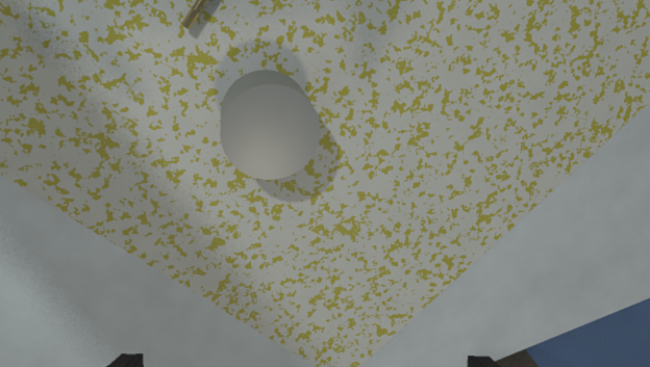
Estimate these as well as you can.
What is the depth separation between the cylinder at 268,125 and the surface at 546,313, the farther of the two?
Answer: ~0.145 m.
From where this photo was taken, how far away is the surface at 235,314?
Answer: ~0.331 m.
What distance is the surface at 171,105 from the camera at?
Answer: ~0.265 m.
I'd like the distance from the camera to the surface at 391,111.
Answer: ~0.292 m.
depth of the surface at 158,296
Answer: ~0.315 m.
